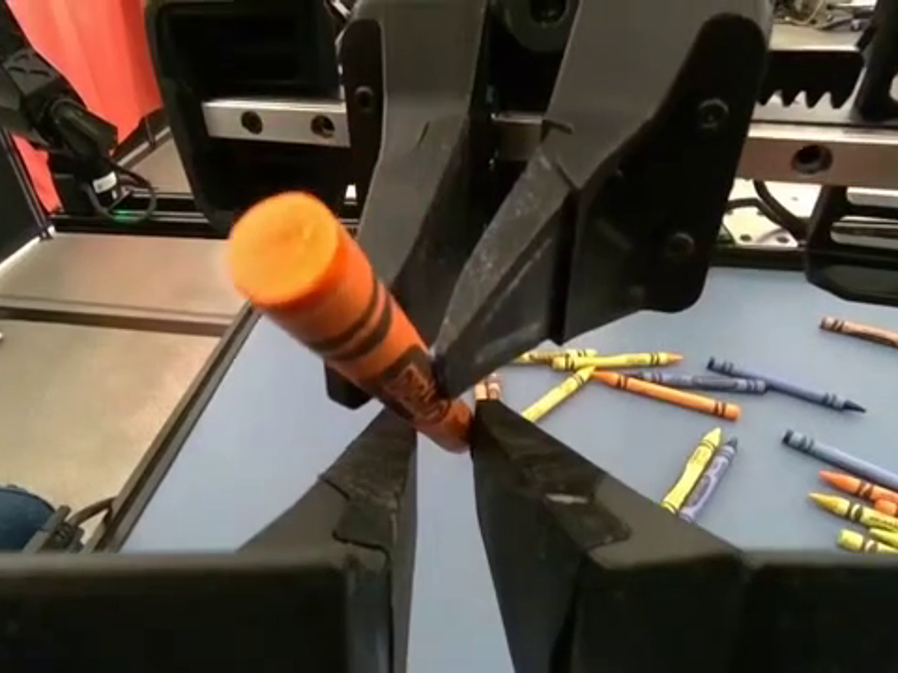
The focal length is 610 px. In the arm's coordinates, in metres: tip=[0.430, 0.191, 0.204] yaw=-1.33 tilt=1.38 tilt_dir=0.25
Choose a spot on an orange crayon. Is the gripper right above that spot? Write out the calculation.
Orange crayon: at (302, 273)
Where the gripper would land: (436, 436)
Gap right in the picture ≈ -0.014 m
Gap up in the picture ≈ -0.039 m (measured in the arm's xy plane; from this camera angle, the point appears above the landing spot)
Picture right, in the arm's axes = (cos(yaw), sin(yaw)) = (cos(-1.33), sin(-1.33)) = (0.238, -0.971)
Picture up, in the arm's axes = (-sin(yaw), cos(yaw)) = (0.971, 0.238)
Move = gap right × picture right + gap up × picture up = -0.014 × (0.238, -0.971) + (-0.039) × (0.971, 0.238) = (-0.041, 0.004) m
Goal = tip + move = (0.430, 0.191) + (-0.041, 0.004) = (0.389, 0.195) m
Distance to move = √((-0.041)² + 0.004²) = 0.041 m
Lined up (within 0.02 m)? 0.041 ≥ 0.02, so no
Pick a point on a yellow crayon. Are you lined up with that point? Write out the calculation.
Yellow crayon: at (709, 442)
Where the gripper would land: (436, 436)
Gap right in the picture ≈ 0.177 m
Gap up in the picture ≈ 0.190 m
Picture right, in the arm's axes = (cos(yaw), sin(yaw)) = (cos(-1.33), sin(-1.33)) = (0.238, -0.971)
Picture up, in the arm's axes = (-sin(yaw), cos(yaw)) = (0.971, 0.238)
Move = gap right × picture right + gap up × picture up = 0.177 × (0.238, -0.971) + 0.190 × (0.971, 0.238) = (0.227, -0.127) m
Goal = tip + move = (0.430, 0.191) + (0.227, -0.127) = (0.657, 0.064) m
Distance to move = √(0.227² + (-0.127)²) = 0.260 m
Lined up (within 0.02 m)? 0.260 ≥ 0.02, so no
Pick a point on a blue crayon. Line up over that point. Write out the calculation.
Blue crayon: at (829, 400)
Where the gripper would land: (436, 436)
Gap right in the picture ≈ 0.269 m
Gap up in the picture ≈ 0.221 m
Picture right, in the arm's axes = (cos(yaw), sin(yaw)) = (cos(-1.33), sin(-1.33)) = (0.238, -0.971)
Picture up, in the arm's axes = (-sin(yaw), cos(yaw)) = (0.971, 0.238)
Move = gap right × picture right + gap up × picture up = 0.269 × (0.238, -0.971) + 0.221 × (0.971, 0.238) = (0.279, -0.209) m
Goal = tip + move = (0.430, 0.191) + (0.279, -0.209) = (0.709, -0.018) m
Distance to move = √(0.279² + (-0.209)²) = 0.349 m
Lined up before moving (within 0.02 m)? 0.349 ≥ 0.02, so no
